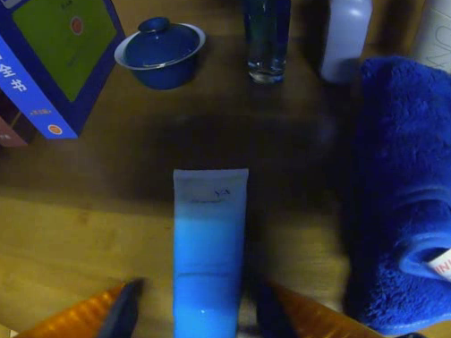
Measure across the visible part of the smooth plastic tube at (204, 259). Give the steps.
Real span ≈ 3.4 cm
Endpoints: (172, 259), (242, 260)
Span in the image = √((242 − 172)² + (260 − 259)²) = 70 px
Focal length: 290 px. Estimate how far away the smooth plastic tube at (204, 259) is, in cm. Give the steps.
Depth = focal length × real span / span in the image = 290 × 3.4 / 70 = 14.1 cm
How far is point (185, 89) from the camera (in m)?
0.245
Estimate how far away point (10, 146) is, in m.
0.245
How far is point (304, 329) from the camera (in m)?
0.091
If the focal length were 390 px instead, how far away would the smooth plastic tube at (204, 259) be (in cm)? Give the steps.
Depth = focal length × real span / span in the image = 390 × 3.4 / 70 = 18.9 cm
